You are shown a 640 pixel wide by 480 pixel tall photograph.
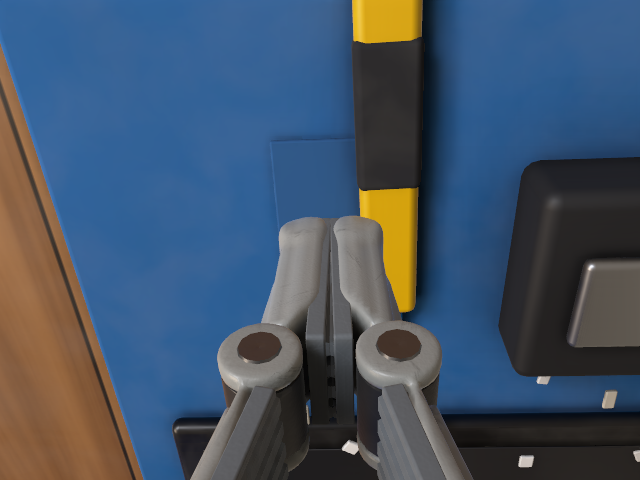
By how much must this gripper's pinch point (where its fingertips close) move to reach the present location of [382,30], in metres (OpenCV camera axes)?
(0.022, -0.096, 0.095)

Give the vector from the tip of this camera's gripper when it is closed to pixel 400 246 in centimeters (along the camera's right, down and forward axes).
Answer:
(3.7, -0.9, 14.9)

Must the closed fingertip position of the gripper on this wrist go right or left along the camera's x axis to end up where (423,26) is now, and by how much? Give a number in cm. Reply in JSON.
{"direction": "right", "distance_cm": 4.1}

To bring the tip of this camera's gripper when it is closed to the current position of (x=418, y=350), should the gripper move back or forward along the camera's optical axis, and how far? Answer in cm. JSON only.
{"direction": "back", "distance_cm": 3.8}

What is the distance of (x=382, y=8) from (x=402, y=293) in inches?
5.57

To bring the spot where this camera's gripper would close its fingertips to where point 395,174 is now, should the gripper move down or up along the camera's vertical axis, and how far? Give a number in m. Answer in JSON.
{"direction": "up", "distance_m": 0.042}

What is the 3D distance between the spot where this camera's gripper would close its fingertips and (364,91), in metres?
0.132

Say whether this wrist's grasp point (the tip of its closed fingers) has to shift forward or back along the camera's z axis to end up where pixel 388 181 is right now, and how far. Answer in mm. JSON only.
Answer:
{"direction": "forward", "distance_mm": 130}

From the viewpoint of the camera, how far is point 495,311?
12.67 inches

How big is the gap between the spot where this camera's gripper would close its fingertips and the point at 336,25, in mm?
148

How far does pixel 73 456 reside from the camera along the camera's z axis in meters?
0.410

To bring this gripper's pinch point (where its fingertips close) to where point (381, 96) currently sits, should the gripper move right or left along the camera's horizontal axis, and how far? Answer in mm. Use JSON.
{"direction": "right", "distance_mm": 23}

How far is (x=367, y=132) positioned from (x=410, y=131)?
19 mm

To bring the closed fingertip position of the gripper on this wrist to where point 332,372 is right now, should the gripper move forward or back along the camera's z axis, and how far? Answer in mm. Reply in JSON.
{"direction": "back", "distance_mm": 26}

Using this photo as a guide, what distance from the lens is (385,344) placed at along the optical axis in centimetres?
9.9

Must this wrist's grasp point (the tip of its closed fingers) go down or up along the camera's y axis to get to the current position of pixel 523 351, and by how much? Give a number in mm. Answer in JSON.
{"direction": "down", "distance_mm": 45}

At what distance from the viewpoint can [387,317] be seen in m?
0.109

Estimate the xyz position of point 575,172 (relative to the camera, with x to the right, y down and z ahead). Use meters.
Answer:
(0.116, -0.031, 0.260)

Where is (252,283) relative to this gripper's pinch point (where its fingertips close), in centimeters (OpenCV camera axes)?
(-4.0, 1.2, 18.0)

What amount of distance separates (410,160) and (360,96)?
0.038m
